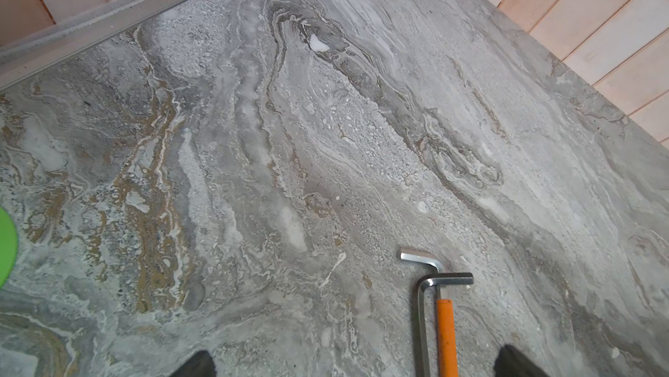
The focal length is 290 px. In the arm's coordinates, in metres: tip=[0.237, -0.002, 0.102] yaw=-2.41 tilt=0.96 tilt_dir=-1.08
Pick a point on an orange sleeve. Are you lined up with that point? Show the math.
Orange sleeve: pixel (446, 357)
Where the gripper would land if lowered straight down: (300, 359)
Gap right in the image ≈ 0.100 m
Gap up in the image ≈ 0.000 m
Image right, in the arm's axes = (cos(yaw), sin(yaw)) = (cos(-2.41), sin(-2.41)) = (-0.744, -0.668)
Image up, in the arm's axes = (-sin(yaw), cos(yaw)) = (0.668, -0.744)
Move = gap right * image right + gap up * image up = 0.100 * (-0.744, -0.668) + 0.000 * (0.668, -0.744) = (-0.074, -0.067) m
Target = tip + move = (0.237, -0.002) + (-0.074, -0.067) = (0.163, -0.069) m
Length of the move = sqrt((-0.074)^2 + (-0.067)^2) = 0.100 m
Lined up (within 0.02 m)? 0.100 >= 0.02, so no
